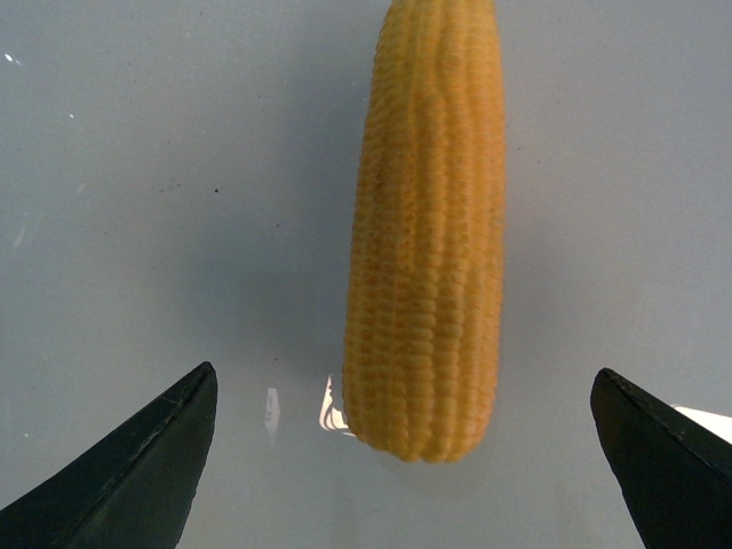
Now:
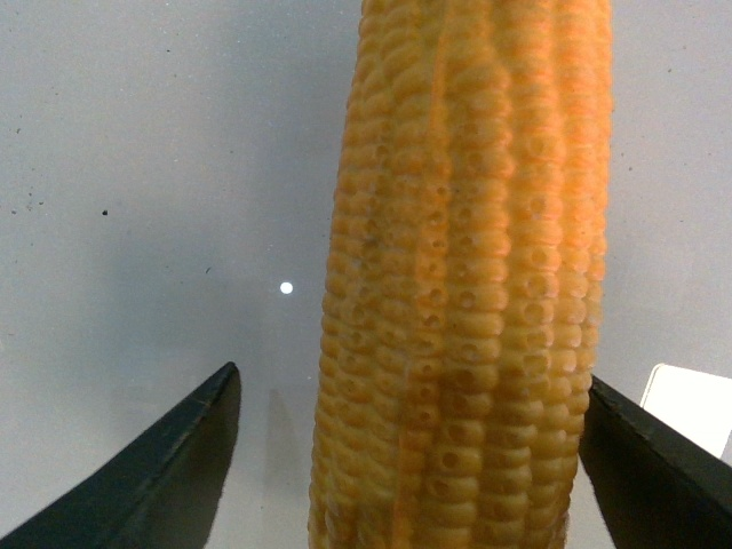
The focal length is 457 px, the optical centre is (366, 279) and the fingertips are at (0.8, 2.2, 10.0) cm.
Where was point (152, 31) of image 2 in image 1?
[240, 47]
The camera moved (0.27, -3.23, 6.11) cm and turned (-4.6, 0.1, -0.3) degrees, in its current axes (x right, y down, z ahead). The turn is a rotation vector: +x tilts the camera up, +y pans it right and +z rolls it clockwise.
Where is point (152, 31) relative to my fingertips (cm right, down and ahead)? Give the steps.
Match in image 1: (240, 47)
Lens distortion: small
With the camera's turn undone = (240, 47) rotated by (4.6, -0.1, 0.3) degrees = (235, -2)
Parallax in x = 235 − 152 = 83 px
Pixels from centre = 235 − 366 = -131 px
Depth = (focal length × move right − pixels from centre × move ahead) / parallax = (457 × 0.27 − (-131) × 6.11) / 83 = (123.39 − (-800.41)) / 83 = 923.8 / 83 = 11.1 cm
Right of the camera = (x − centre x) × depth / focal length = (152 − 366) × 11.1 / 457 = -5.2 cm
Down from the camera = (y − centre y) × depth / focal length = (31 − 279) × 11.1 / 457 = -6.0 cm
Offset = (right, down, depth) − fingertips = (-5.2, -6.0, 11.1) − (0.8, 2.2, 10.0) = (-6.0, -8.2, 1.1) cm
Would the fingertips close on that exact spot? no
